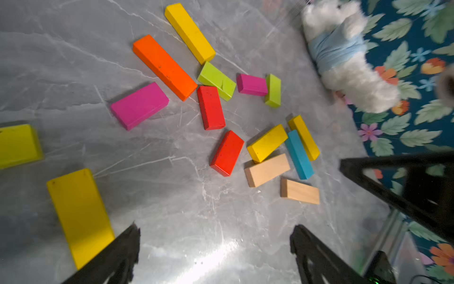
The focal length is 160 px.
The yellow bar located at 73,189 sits 14.1 centimeters from the camera.
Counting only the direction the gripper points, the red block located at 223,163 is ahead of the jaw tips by 12.3 centimeters.
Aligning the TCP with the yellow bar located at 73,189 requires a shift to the left.
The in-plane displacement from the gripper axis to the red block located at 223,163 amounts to 0.5 centimeters right and 3.6 centimeters down.
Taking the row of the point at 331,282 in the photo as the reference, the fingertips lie above it.
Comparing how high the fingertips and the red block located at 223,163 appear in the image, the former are lower.
